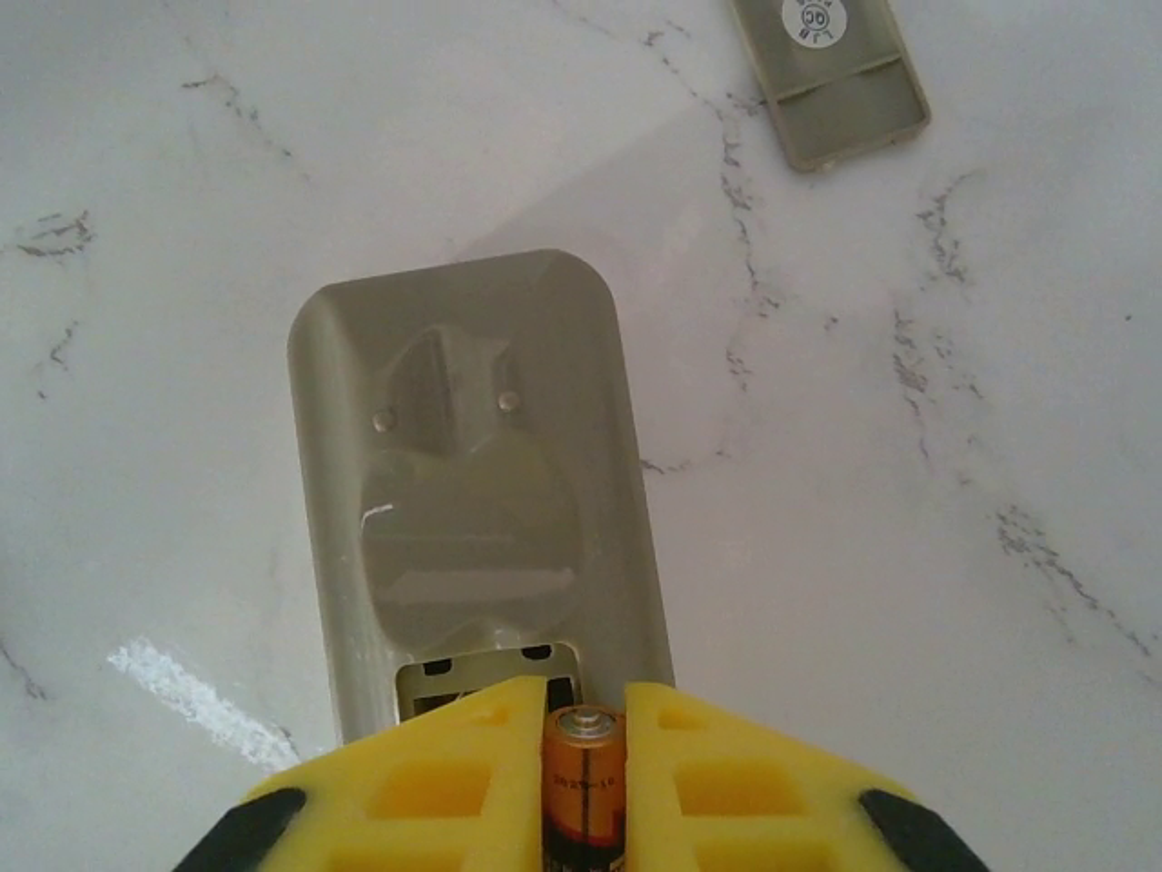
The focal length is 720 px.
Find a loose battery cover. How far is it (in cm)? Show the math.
Pixel: (830, 64)
Edge pixels: (762, 90), (903, 41)
Apparent size = sqrt((903 - 762)**2 + (90 - 41)**2) = 149 px
Real size ~ 2.5 cm
Distance from the camera = focal length * real size / apparent size = 720 * 2.5 / 149 = 12.1 cm
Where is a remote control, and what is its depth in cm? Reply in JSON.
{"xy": [472, 473], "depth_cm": 9.5}
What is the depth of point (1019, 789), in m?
0.109
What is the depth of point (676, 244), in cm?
11.9
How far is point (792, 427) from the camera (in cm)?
11.5
